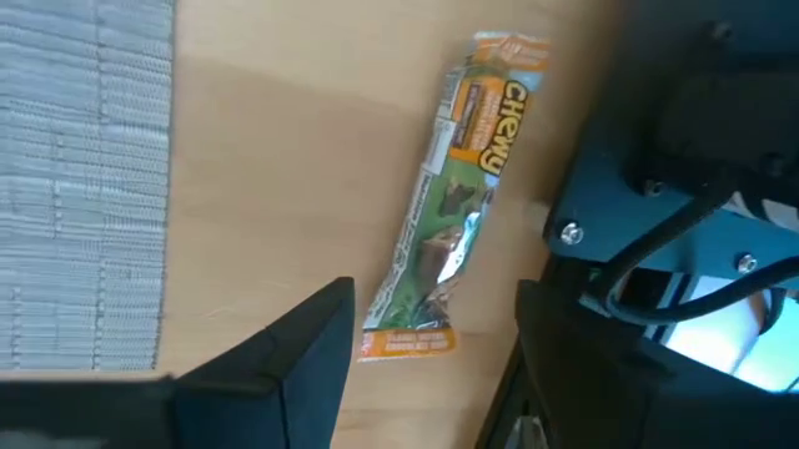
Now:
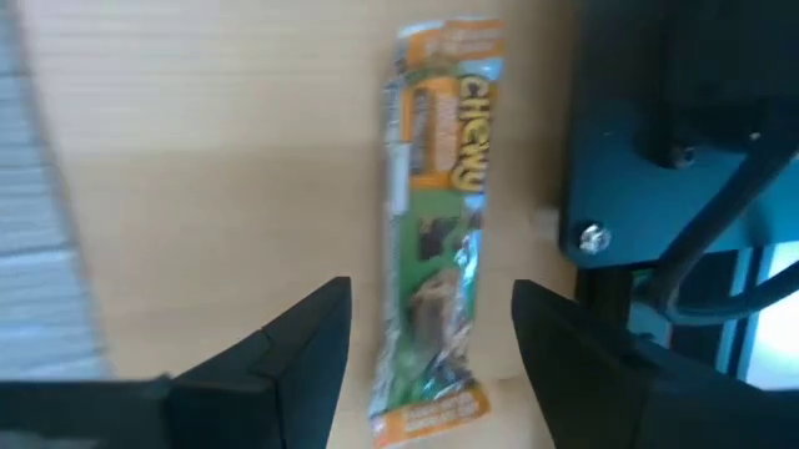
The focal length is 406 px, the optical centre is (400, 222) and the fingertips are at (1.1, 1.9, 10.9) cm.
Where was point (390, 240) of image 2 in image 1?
[420, 193]
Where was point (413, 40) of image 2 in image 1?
[483, 43]
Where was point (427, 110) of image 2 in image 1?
[477, 100]
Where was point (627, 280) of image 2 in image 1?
[584, 272]
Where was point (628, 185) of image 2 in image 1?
[606, 199]
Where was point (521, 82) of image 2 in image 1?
[550, 98]
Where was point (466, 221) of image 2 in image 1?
[481, 194]
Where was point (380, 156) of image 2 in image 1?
[428, 126]
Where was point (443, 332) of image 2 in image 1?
[438, 277]
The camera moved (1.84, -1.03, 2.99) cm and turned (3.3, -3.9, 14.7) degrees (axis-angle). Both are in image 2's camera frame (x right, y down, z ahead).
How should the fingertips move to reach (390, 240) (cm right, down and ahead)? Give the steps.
Match in image 1: (420, 193)
Lens distortion: small
Without the rotation = (420, 193) rotated by (-3.3, 3.9, -14.7) degrees = (442, 208)
Shift in x = 442 - 390 = 52 px
Pixels from centre = 442 - 400 = 42 px
Depth = (focal length × move right - pixels from centre × move ahead) / shift = (406 × 1.84 - 42 × 2.99) / 52 = (747.04 - 125.58) / 52 = 621.46 / 52 = 12.0 cm
Right of the camera = (x - centre x) × depth / focal length = (390 - 400) × 12.0 / 406 = -0.3 cm
Down from the camera = (y - centre y) × depth / focal length = (240 - 222) × 12.0 / 406 = 0.5 cm
Offset = (right, down, depth) - fingertips = (-0.3, 0.5, 12.0) - (1.1, 1.9, 10.9) = (-1.4, -1.4, 1.1) cm
Would the fingertips close on that exact spot? maybe
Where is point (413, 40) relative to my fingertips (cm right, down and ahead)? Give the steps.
Match in image 1: (483, 43)
Lens distortion: small
Without the rotation = (483, 43) rotated by (-3.3, 3.9, -14.7) degrees = (465, 50)
Shift in x = 465 - 413 = 52 px
Pixels from centre = 465 - 400 = 65 px
Depth = (focal length × move right - pixels from centre × move ahead) / shift = (406 × 1.84 - 65 × 2.99) / 52 = (747.04 - 194.35) / 52 = 552.69 / 52 = 10.6 cm
Right of the camera = (x - centre x) × depth / focal length = (413 - 400) × 10.6 / 406 = 0.3 cm
Down from the camera = (y - centre y) × depth / focal length = (40 - 222) × 10.6 / 406 = -4.8 cm
Offset = (right, down, depth) - fingertips = (0.3, -4.8, 10.6) - (1.1, 1.9, 10.9) = (-0.8, -6.7, -0.3) cm
Would the fingertips close on that exact spot? no
